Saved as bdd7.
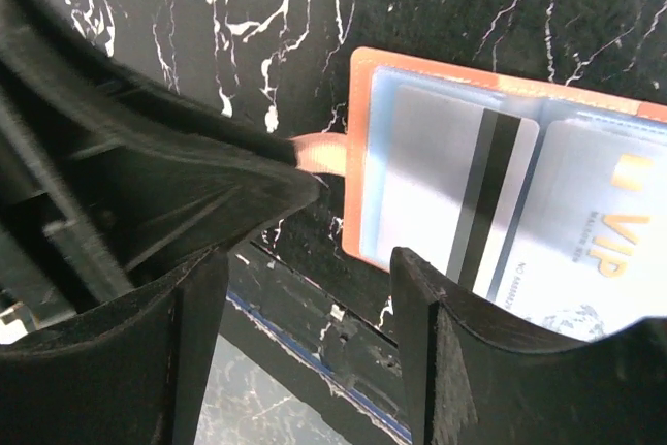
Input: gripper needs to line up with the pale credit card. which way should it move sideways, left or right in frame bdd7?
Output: right
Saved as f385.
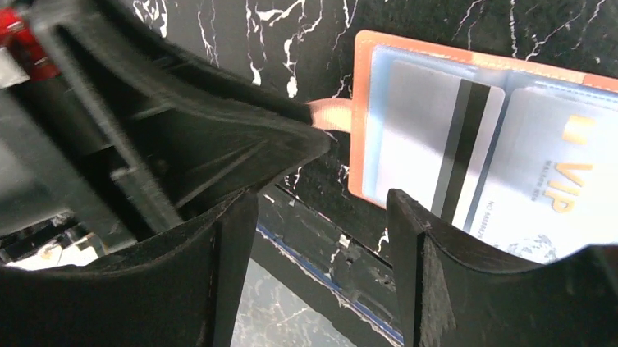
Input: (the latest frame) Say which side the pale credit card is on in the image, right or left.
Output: right
